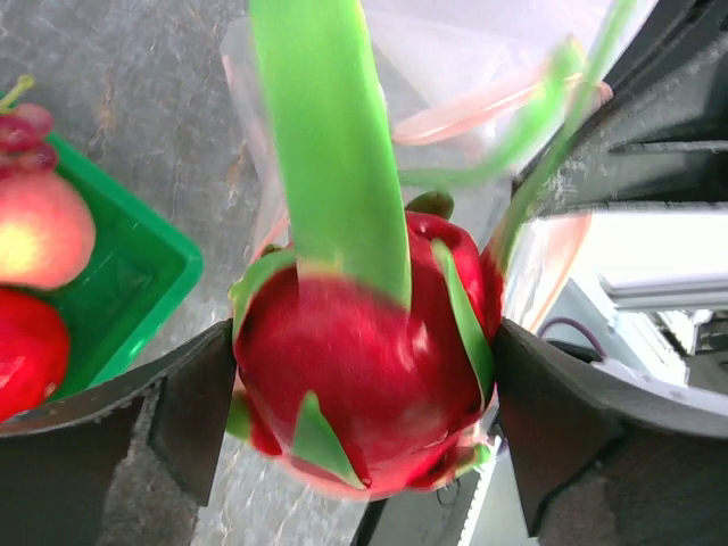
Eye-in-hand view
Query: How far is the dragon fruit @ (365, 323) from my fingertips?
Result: approximately 41 mm
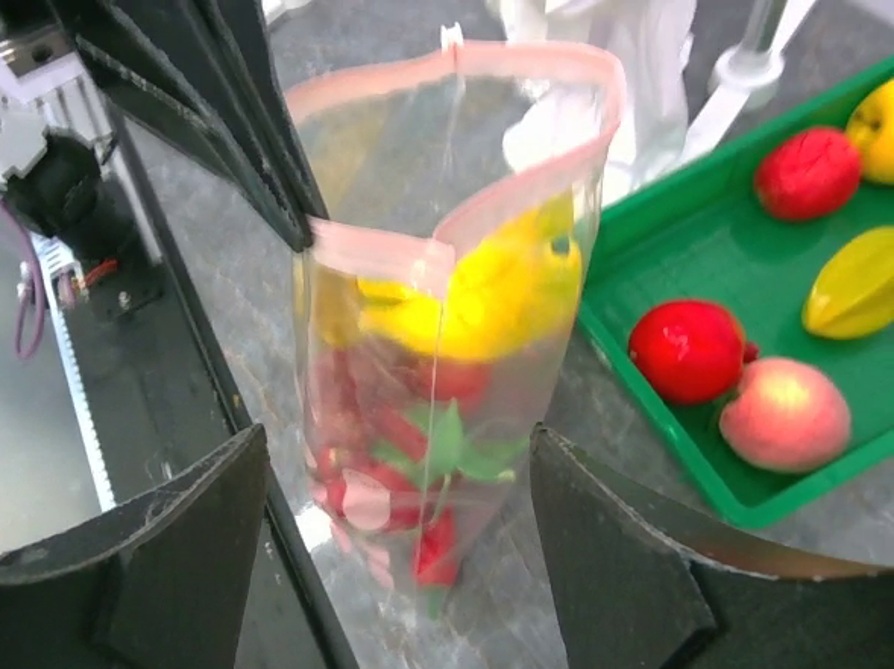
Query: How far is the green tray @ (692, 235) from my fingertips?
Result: approximately 449 mm
